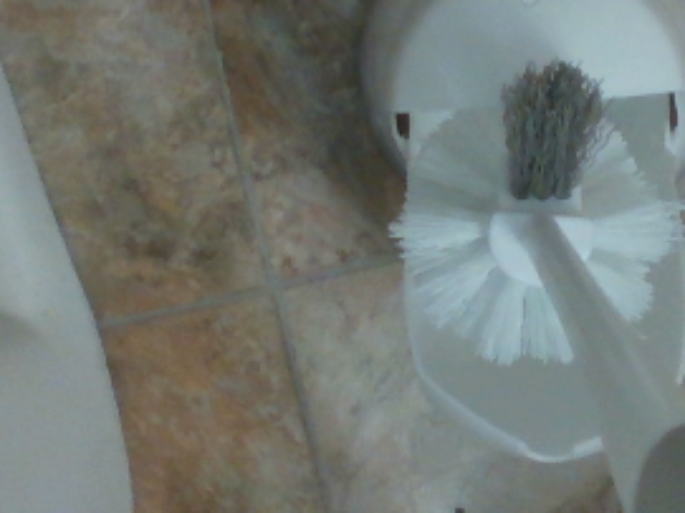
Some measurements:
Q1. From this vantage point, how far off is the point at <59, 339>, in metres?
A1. 0.608 metres.

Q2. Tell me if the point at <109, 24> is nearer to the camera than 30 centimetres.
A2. No.

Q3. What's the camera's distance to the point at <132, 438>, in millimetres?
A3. 632 millimetres.

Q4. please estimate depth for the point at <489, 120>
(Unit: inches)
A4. 16.8 inches.

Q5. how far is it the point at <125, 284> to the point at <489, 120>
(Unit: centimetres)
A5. 23.7 centimetres.

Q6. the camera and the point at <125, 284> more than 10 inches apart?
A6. Yes.

